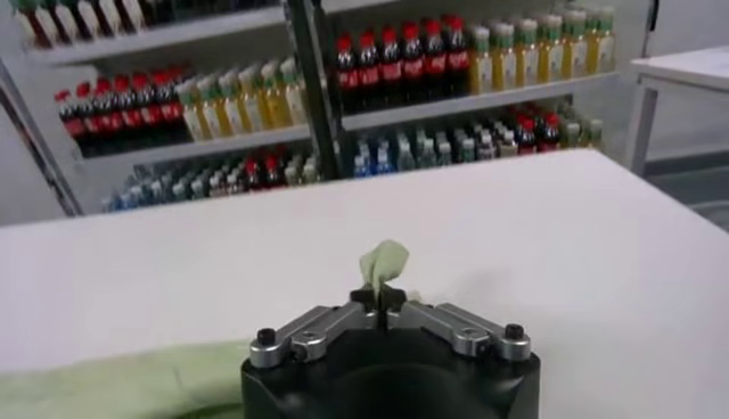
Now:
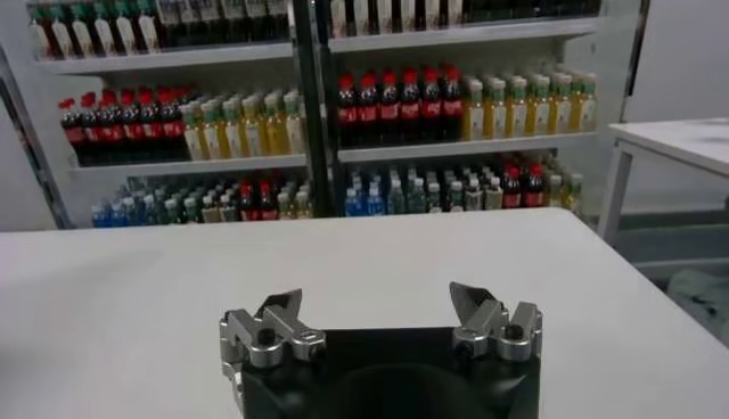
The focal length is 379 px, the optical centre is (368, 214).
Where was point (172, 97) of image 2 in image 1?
[167, 78]
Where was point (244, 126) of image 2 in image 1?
[243, 102]
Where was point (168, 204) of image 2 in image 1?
[175, 189]
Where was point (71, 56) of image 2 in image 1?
[59, 44]
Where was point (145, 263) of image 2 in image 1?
[147, 245]
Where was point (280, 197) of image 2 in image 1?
[287, 172]
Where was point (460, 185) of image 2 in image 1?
[472, 142]
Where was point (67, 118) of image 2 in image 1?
[65, 111]
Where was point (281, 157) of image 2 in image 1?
[284, 130]
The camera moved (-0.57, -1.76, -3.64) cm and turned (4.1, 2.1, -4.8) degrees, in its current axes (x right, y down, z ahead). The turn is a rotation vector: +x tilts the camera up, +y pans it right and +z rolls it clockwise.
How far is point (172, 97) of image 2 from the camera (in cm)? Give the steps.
In image 1: (167, 78)
Lens distortion: small
Without the rotation = (167, 78) rotated by (-4.1, -2.1, 4.8) degrees = (165, 89)
Disparity in y = 89 - 97 = -8 px, too small to triangulate
Depth by eye ≈ 132.0 cm
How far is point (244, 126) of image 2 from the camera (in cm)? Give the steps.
In image 1: (243, 102)
Lens distortion: small
Without the rotation = (243, 102) rotated by (-4.1, -2.1, 4.8) degrees = (239, 119)
Disparity in y = 119 - 126 = -7 px, too small to triangulate
Depth by eye ≈ 130.1 cm
